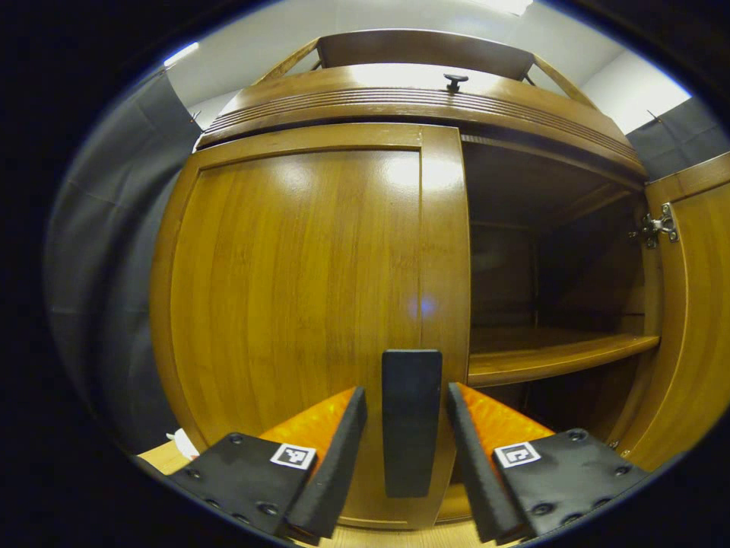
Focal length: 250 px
**How far would I have to move to get from the cabinet at (414, 98) to the bare shelf at (559, 358) in a straight line?
A: 0.31 m B: 0.17 m**
A

**Checking: how far is the cabinet at (414, 98) from my camera right now?
A: 0.17 m B: 0.33 m C: 0.63 m**
A

**What's the depth of the bare shelf at (559, 358) in this frame?
A: 0.15 m B: 0.24 m**
A

**So how far is point (513, 196) from point (404, 346)?
A: 0.51 m B: 0.30 m**
B

**Is point (278, 304) located more distant from the camera compared to point (466, 409)?
A: No B: Yes**
B

**Tell me how far into the scene point (513, 196) sits, measured from the camera.
A: 0.29 m B: 0.20 m C: 0.44 m**
A

